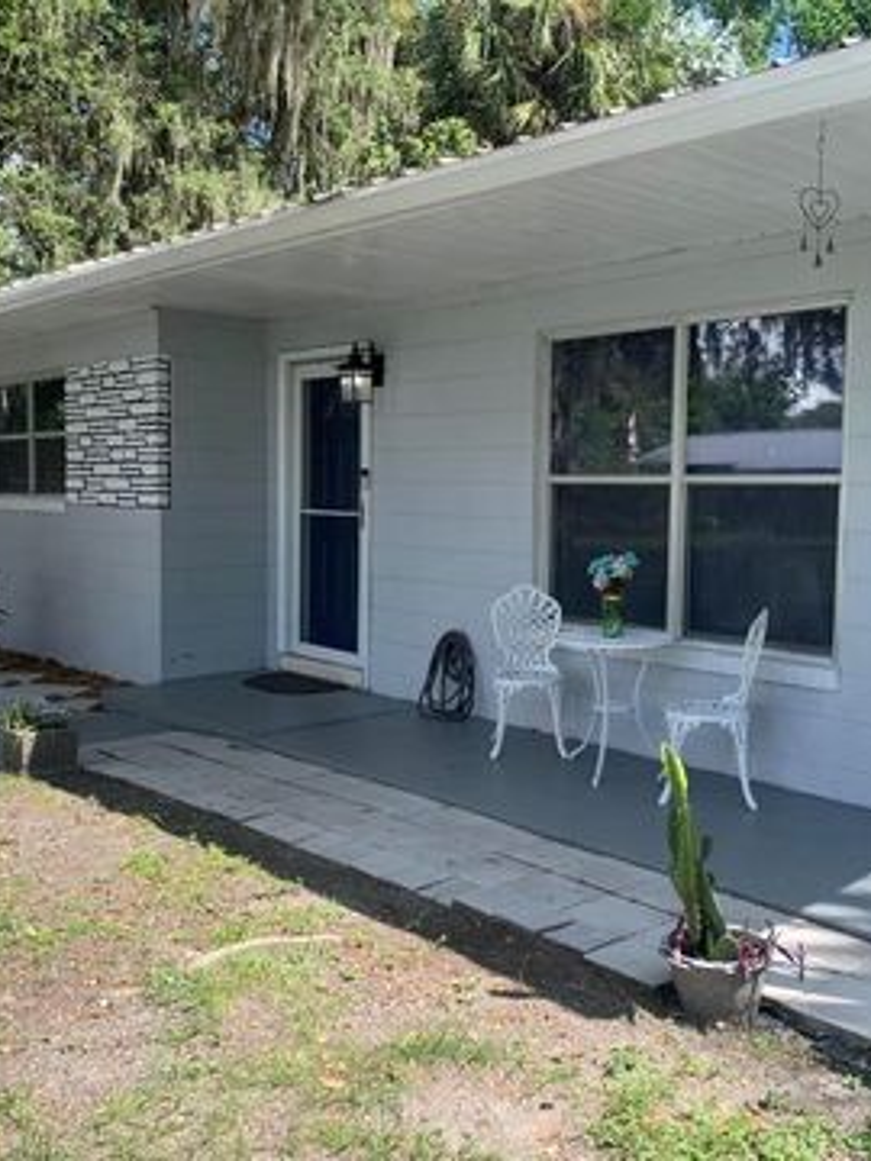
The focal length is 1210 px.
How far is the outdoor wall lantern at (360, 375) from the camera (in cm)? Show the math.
Endpoints: (360, 341), (360, 403)
Actual size ≈ 36.9 cm
Apparent size = 403 − 341 = 62 px
Distance = focal length × actual size ÷ apparent size = 1210 × 36.9 ÷ 62 = 720.1 cm
